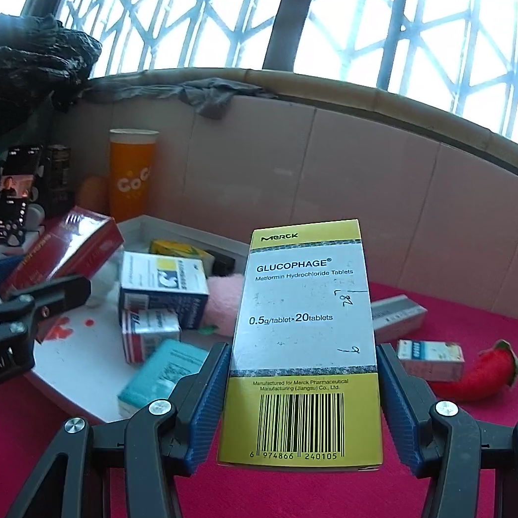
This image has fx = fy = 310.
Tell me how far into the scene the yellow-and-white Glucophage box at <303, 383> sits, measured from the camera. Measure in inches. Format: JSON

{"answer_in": 4.0}

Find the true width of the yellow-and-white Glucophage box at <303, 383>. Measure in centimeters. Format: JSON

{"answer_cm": 5.3}

